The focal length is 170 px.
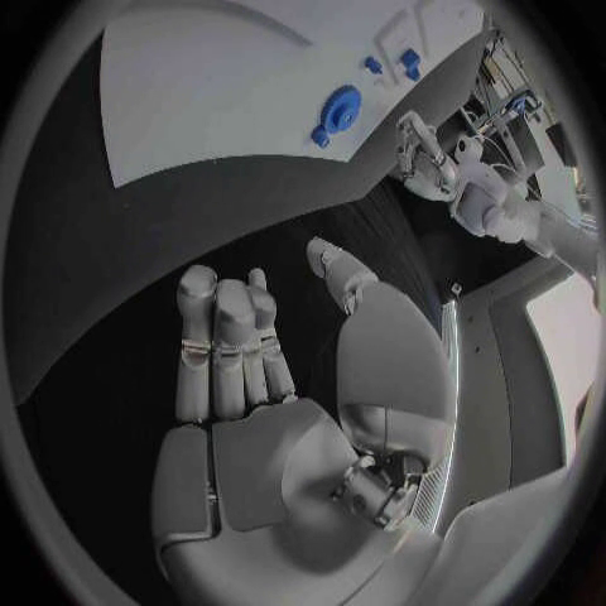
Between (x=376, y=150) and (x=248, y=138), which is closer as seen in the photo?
(x=248, y=138)

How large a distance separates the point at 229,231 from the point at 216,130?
0.595 ft

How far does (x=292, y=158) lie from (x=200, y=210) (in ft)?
0.468

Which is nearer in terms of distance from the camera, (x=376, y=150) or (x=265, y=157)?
(x=265, y=157)

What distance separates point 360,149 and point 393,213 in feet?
6.413

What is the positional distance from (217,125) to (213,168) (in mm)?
47

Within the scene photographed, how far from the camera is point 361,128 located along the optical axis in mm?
226

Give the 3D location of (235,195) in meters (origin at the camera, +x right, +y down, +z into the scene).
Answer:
(-0.088, -0.120, 0.211)

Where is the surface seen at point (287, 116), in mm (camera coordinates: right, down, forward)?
(-12, -160, 141)

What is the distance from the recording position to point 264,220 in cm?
33.9

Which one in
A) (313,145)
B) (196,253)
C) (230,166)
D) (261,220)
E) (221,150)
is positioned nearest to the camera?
(221,150)

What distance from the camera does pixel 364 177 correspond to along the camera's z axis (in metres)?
0.483

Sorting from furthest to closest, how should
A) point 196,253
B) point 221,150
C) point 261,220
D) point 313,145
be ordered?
point 261,220
point 196,253
point 313,145
point 221,150

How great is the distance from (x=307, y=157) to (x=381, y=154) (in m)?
0.315

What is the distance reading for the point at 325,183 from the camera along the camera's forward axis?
1.195ft

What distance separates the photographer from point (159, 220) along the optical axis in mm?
145

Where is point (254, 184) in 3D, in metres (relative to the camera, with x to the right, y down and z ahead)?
(-0.063, -0.136, 0.219)

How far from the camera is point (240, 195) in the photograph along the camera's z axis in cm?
21.7

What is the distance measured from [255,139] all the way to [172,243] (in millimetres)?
155

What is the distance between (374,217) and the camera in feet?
5.210

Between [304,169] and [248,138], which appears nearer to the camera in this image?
[248,138]

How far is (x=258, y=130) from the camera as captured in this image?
13.7 centimetres

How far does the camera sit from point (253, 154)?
16.4cm
